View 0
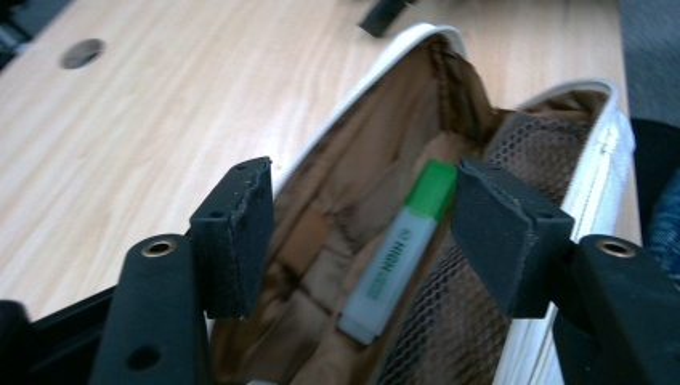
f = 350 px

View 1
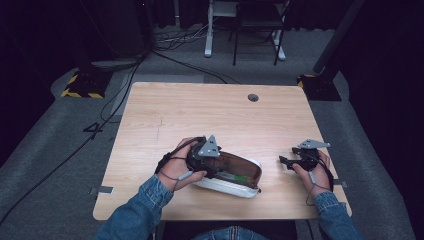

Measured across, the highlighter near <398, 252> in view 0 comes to 2.3 centimetres.
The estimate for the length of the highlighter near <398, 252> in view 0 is 11.8 centimetres.
